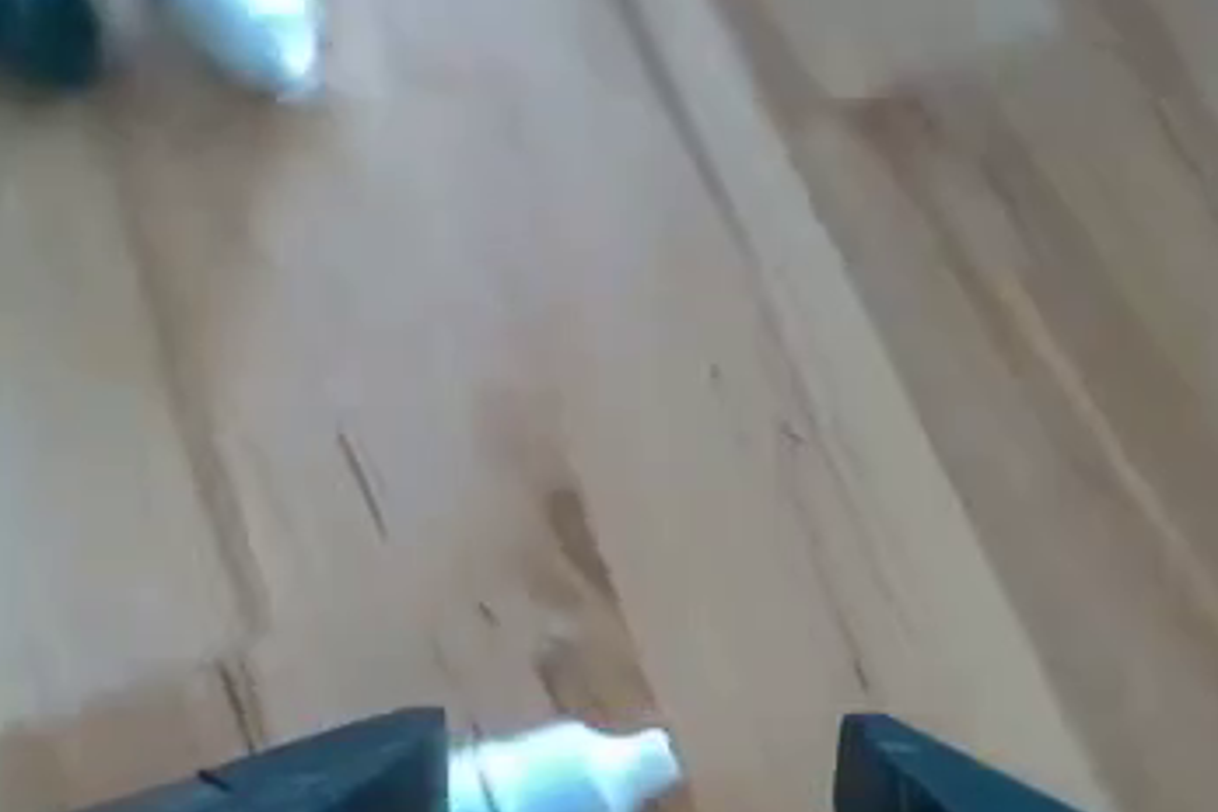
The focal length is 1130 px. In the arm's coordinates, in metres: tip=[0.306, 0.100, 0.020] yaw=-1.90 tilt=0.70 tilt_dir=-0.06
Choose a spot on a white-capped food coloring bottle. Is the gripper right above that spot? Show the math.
White-capped food coloring bottle: pixel (547, 799)
Going straight down, the gripper lands at: (693, 787)
Error right in the picture ~ -0.015 m
Error up in the picture ~ -0.002 m
Picture right, in the arm's axes = (cos(yaw), sin(yaw)) = (cos(-1.90), sin(-1.90)) = (-0.323, -0.946)
Picture up, in the arm's axes = (-sin(yaw), cos(yaw)) = (0.946, -0.323)
Move = error right * picture right + error up * picture up = -0.015 * (-0.323, -0.946) + (-0.002) * (0.946, -0.323) = (0.003, 0.015) m
New position = tip + move = (0.306, 0.100) + (0.003, 0.015) = (0.309, 0.115) m
Distance to move = sqrt(0.003**2 + 0.015**2) = 0.015 m
Lined up (within 0.02 m)? 0.015 < 0.02, so yes
